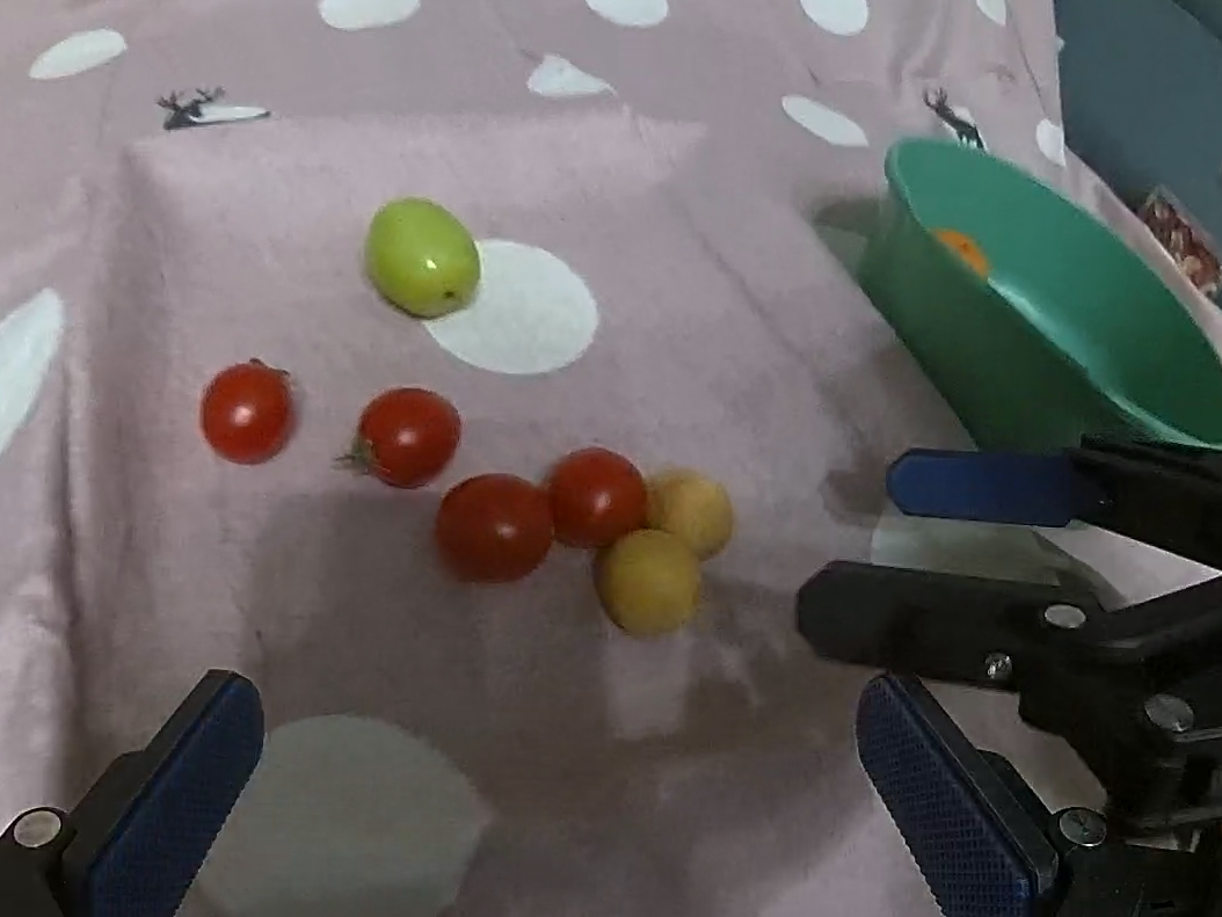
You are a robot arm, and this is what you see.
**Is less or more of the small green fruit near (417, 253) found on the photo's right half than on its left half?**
Less

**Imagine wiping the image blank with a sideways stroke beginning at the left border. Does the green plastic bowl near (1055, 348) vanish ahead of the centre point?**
No

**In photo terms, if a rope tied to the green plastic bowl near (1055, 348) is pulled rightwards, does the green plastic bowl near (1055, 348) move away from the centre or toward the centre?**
Away from the centre

